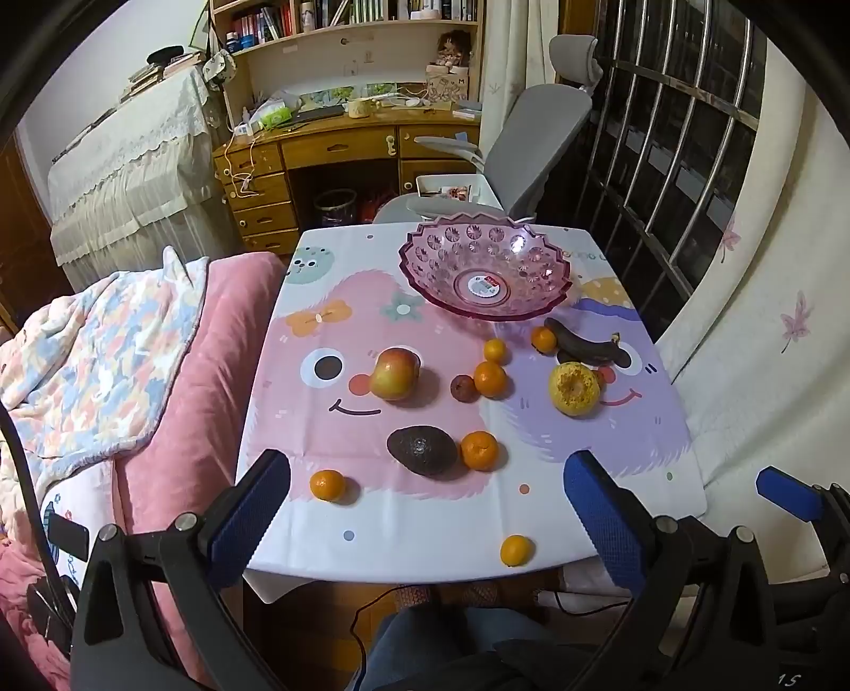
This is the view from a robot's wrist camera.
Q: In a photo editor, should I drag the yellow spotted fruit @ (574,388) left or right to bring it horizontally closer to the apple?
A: left
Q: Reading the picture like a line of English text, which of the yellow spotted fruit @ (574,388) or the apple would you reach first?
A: the apple
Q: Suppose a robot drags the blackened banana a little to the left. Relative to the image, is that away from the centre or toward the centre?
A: toward the centre
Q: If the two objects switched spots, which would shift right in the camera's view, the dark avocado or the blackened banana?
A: the dark avocado
